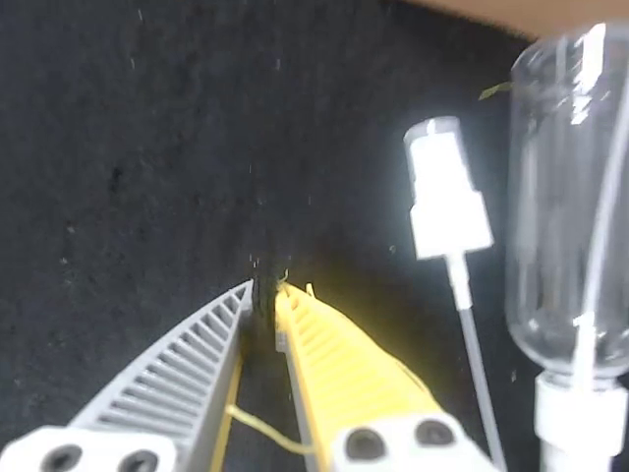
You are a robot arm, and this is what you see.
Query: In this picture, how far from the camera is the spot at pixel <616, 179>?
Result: 122 mm
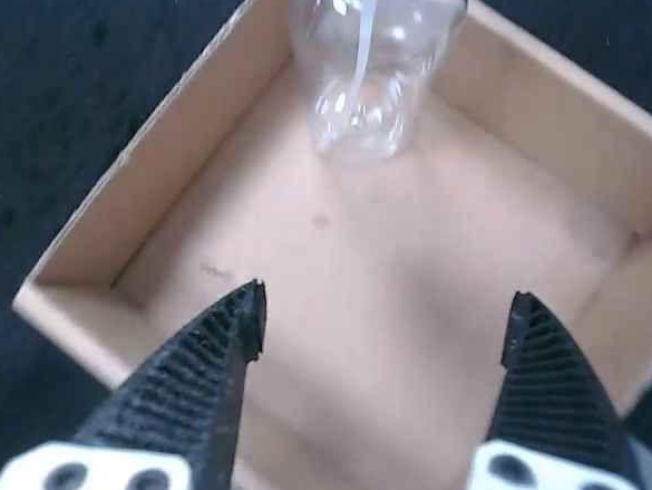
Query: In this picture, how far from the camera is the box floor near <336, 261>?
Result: 195 mm
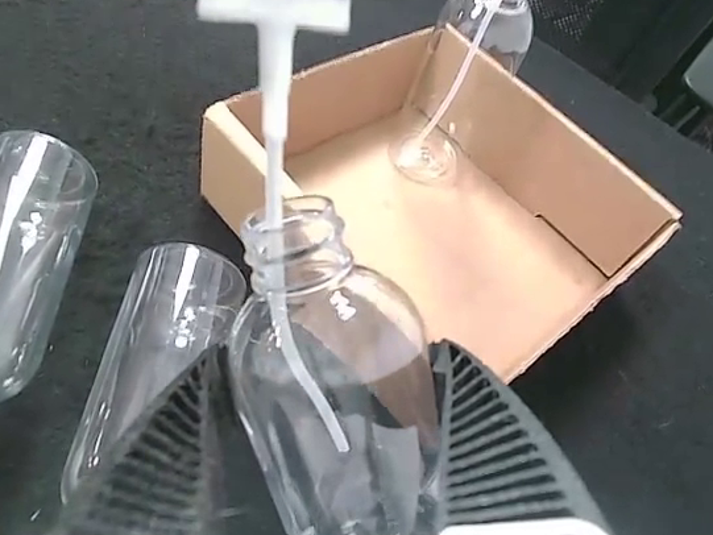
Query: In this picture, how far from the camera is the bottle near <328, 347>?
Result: 109 mm
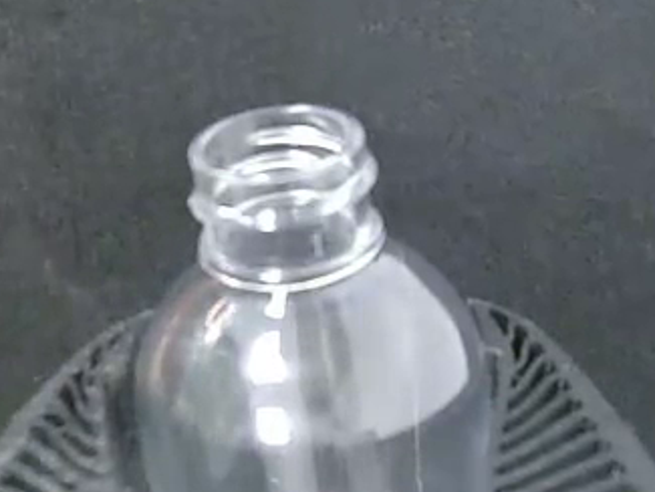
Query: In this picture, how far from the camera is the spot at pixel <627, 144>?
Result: 244 mm
